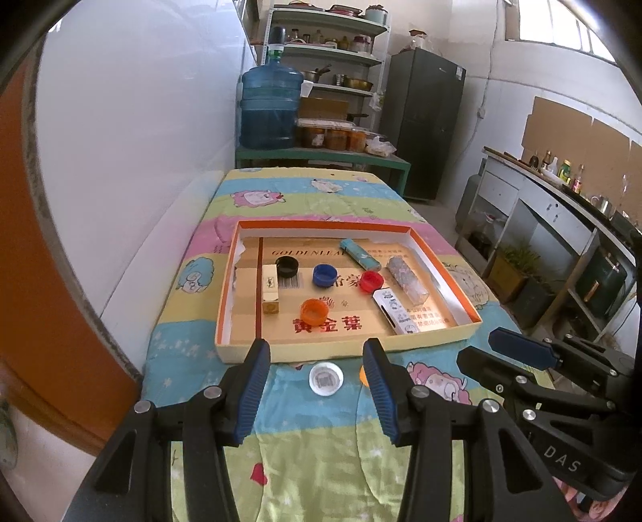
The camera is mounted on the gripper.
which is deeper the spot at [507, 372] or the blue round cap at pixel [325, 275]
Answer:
The blue round cap at pixel [325, 275]
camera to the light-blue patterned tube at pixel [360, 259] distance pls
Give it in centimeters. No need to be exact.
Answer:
About 35 cm
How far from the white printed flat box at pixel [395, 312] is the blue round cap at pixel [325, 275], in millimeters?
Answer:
About 100 mm
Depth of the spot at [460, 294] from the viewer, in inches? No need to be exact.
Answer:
About 11 in
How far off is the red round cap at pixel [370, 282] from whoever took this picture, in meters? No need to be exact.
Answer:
About 0.32 m
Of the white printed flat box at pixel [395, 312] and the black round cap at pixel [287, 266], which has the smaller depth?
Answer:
The white printed flat box
